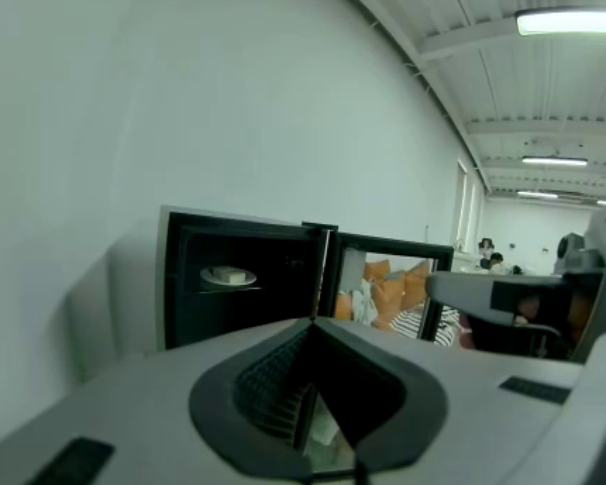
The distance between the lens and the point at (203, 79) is 66.8 cm.
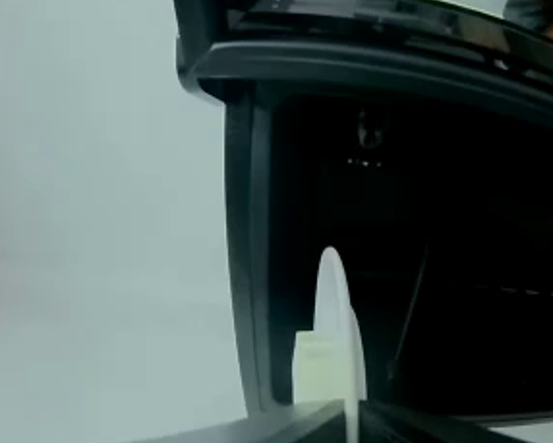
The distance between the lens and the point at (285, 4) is 11.6 cm.
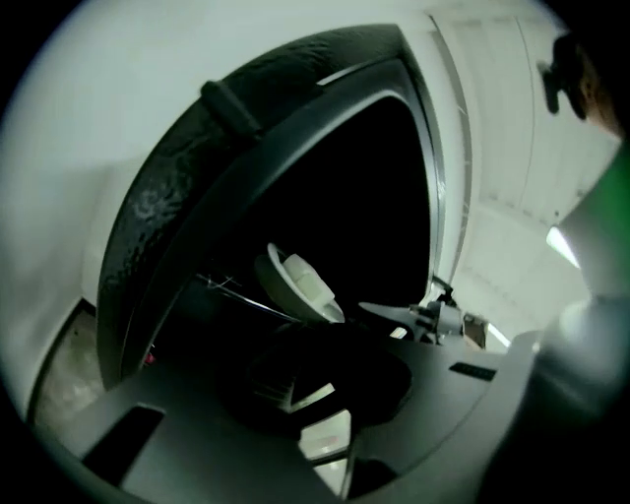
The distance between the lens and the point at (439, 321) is 12.3 cm.
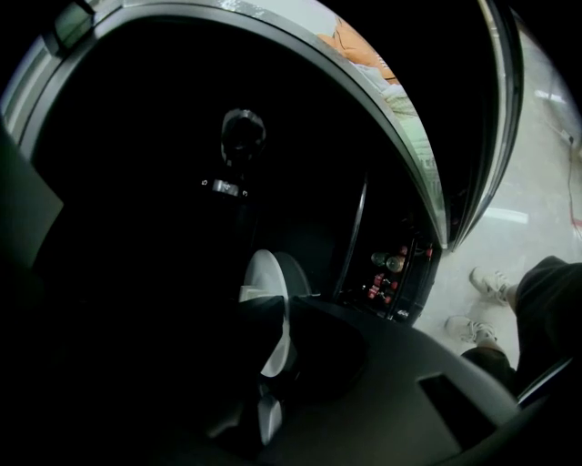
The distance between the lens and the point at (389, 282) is 46.2 cm.
